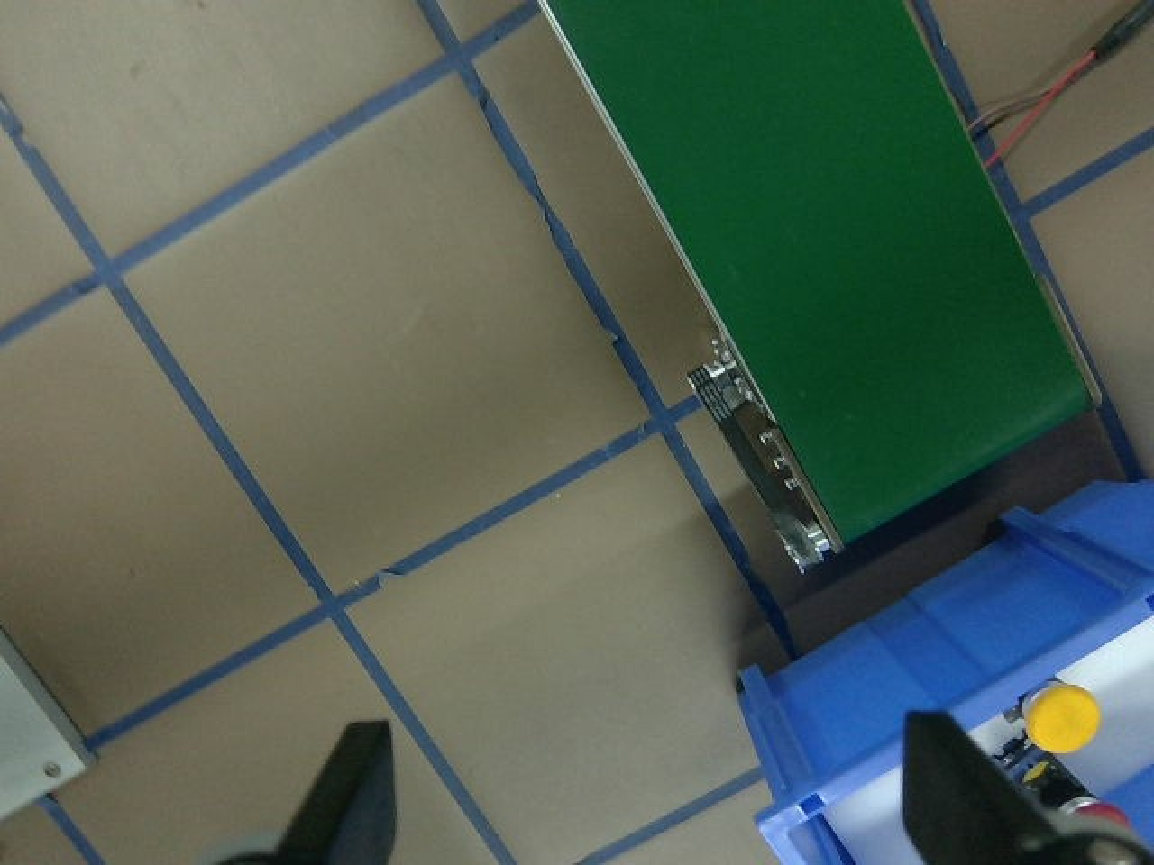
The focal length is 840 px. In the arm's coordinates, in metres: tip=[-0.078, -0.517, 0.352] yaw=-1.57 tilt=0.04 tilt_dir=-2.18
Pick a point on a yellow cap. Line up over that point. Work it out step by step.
Yellow cap: pixel (1064, 716)
Going straight down, the gripper lands at: (584, 451)
Offset right in the picture: about 0.245 m
Offset up in the picture: about -0.132 m
Picture right, in the arm's axes = (cos(yaw), sin(yaw)) = (cos(-1.57), sin(-1.57)) = (0.001, -1.000)
Picture up, in the arm's axes = (-sin(yaw), cos(yaw)) = (1.000, 0.001)
Move = offset right * picture right + offset up * picture up = 0.245 * (0.001, -1.000) + (-0.132) * (1.000, 0.001) = (-0.132, -0.245) m
Goal = tip + move = (-0.078, -0.517) + (-0.132, -0.245) = (-0.210, -0.762) m
Length of the move = sqrt((-0.132)^2 + (-0.245)^2) = 0.278 m
Lined up already (within 0.02 m)? 0.278 >= 0.02, so no
